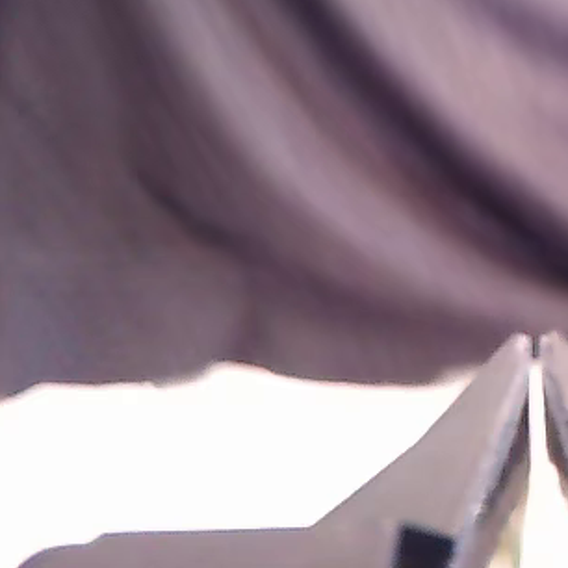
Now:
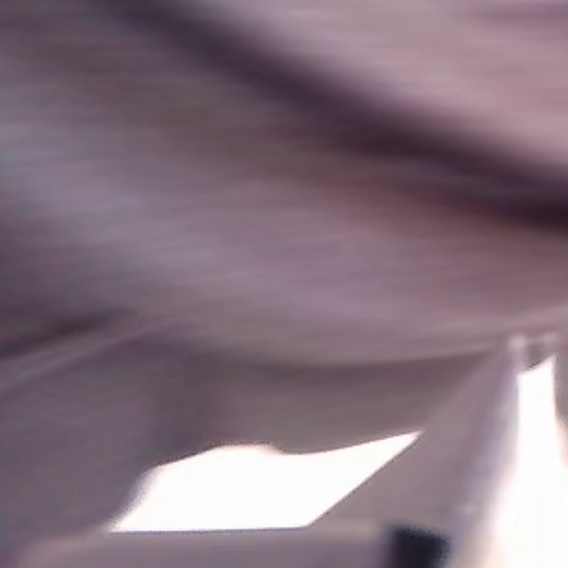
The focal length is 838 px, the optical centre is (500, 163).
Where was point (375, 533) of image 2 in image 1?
on the gripper
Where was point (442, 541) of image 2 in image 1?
on the gripper
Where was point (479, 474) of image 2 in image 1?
on the gripper
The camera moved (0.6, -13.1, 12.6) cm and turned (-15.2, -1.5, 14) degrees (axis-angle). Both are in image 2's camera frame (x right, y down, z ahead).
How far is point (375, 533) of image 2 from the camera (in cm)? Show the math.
Same point in image 1: it moves with the camera, so can't triangulate
Depth ~ 5.8 cm
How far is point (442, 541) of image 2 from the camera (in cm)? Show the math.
Same point in image 1: it moves with the camera, so can't triangulate
Depth ~ 7.6 cm
